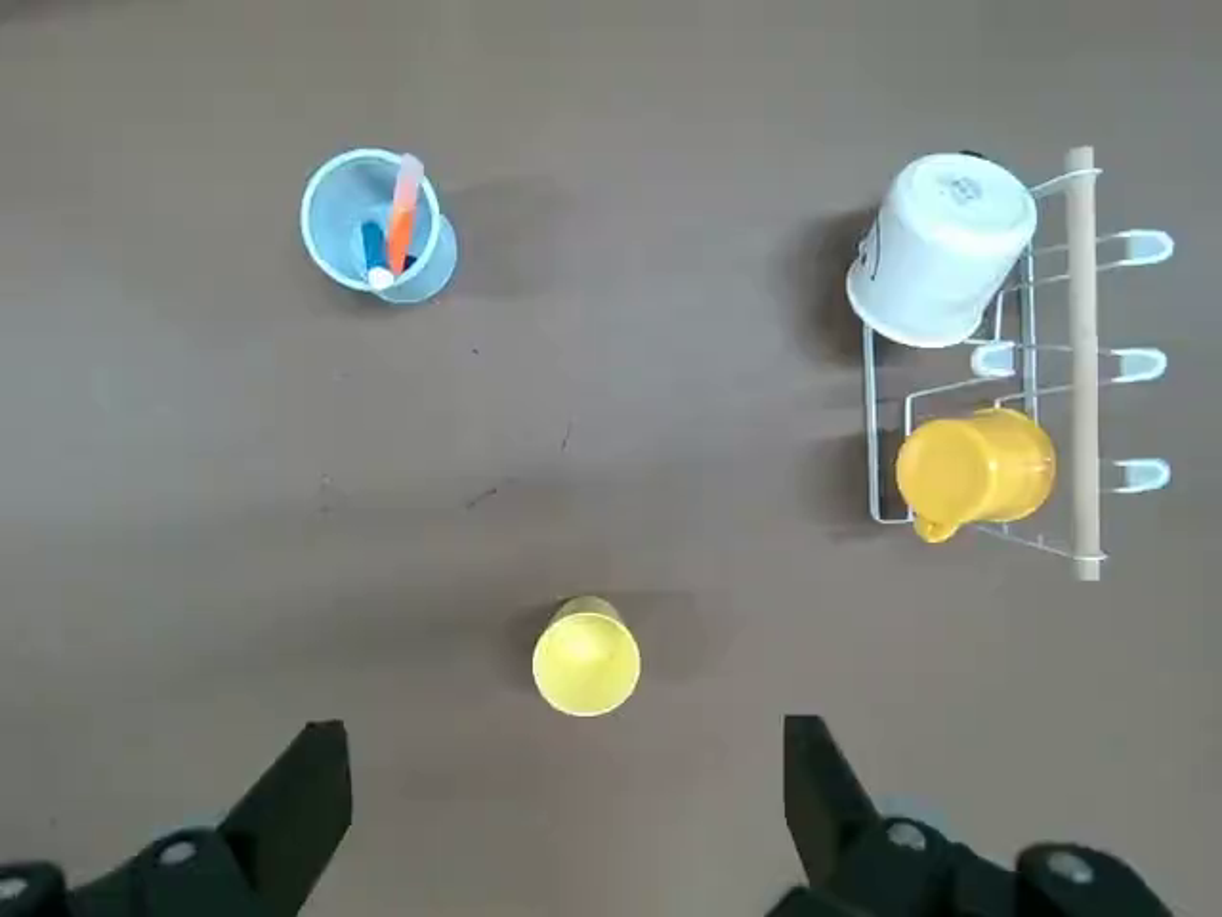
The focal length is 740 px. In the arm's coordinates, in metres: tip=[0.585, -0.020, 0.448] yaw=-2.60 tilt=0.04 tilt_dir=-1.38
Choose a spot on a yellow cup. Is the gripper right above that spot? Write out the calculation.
Yellow cup: pixel (587, 660)
Where the gripper would land: (596, 489)
Offset right in the picture ≈ -0.007 m
Offset up in the picture ≈ -0.124 m
Picture right, in the arm's axes = (cos(yaw), sin(yaw)) = (cos(-2.60), sin(-2.60)) = (-0.857, -0.516)
Picture up, in the arm's axes = (-sin(yaw), cos(yaw)) = (0.516, -0.857)
Move = offset right · picture right + offset up · picture up = -0.007 · (-0.857, -0.516) + (-0.124) · (0.516, -0.857) = (-0.058, 0.110) m
New position = tip + move = (0.585, -0.020) + (-0.058, 0.110) = (0.527, 0.090) m
Length of the move = √((-0.058)² + 0.110²) = 0.124 m
Lined up (within 0.02 m)? 0.124 ≥ 0.02, so no
